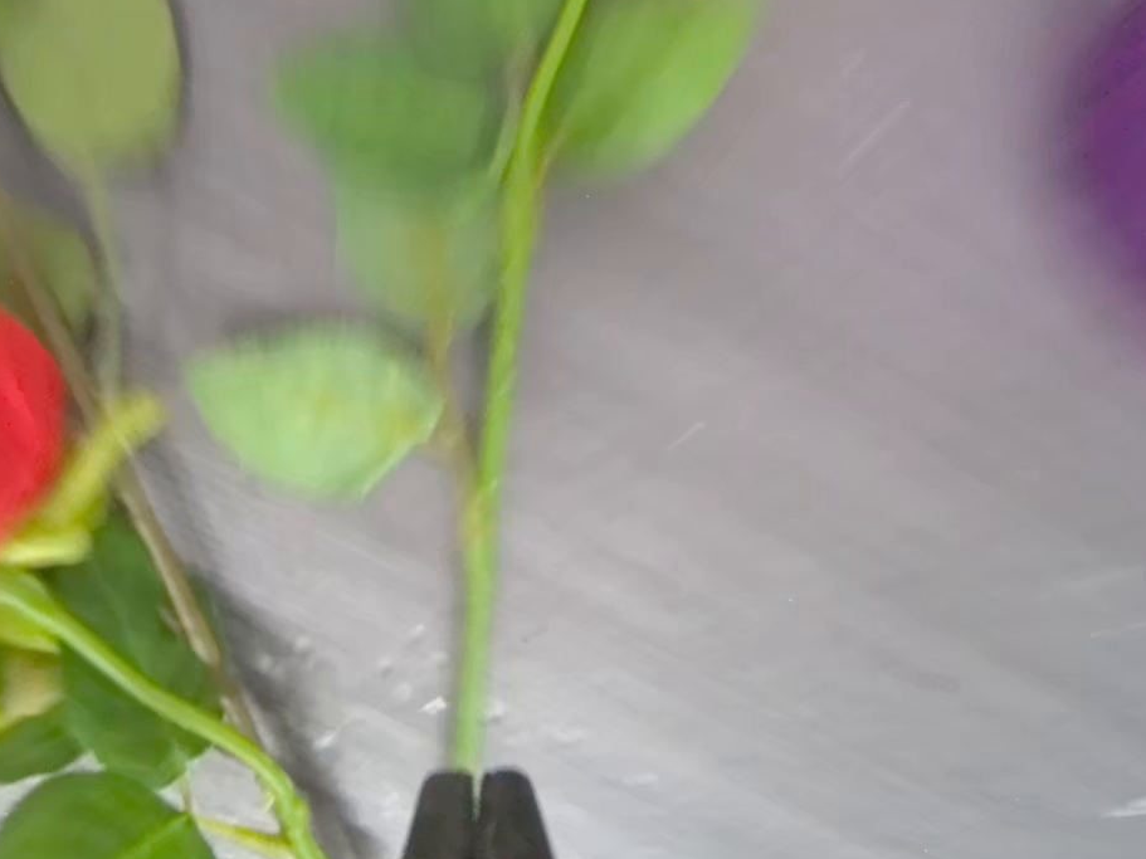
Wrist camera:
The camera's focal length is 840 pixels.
What's the range from the camera to the big leaf located at (315,403)? Answer in mm. No need to be exact. Tell me briefly. The camera is separated from the big leaf located at (315,403) by 174 millimeters.
How wide should I open the fingers to get around the big leaf located at (315,403)? Answer in mm. No need to be exact. Tell me briefly. The real width of the big leaf located at (315,403) is roughly 46 millimeters.
